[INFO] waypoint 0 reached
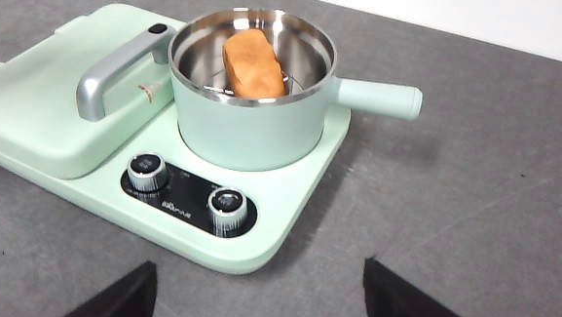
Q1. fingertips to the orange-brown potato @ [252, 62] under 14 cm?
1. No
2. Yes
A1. 1. No

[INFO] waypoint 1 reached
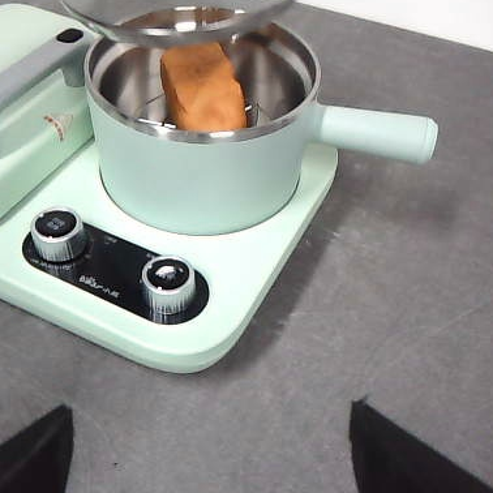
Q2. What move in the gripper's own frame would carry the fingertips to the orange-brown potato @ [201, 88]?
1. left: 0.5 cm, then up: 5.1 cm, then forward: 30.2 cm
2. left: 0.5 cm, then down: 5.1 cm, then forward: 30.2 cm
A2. 1. left: 0.5 cm, then up: 5.1 cm, then forward: 30.2 cm

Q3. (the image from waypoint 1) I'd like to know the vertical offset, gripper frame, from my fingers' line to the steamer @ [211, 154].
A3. Up: 1.6 cm.

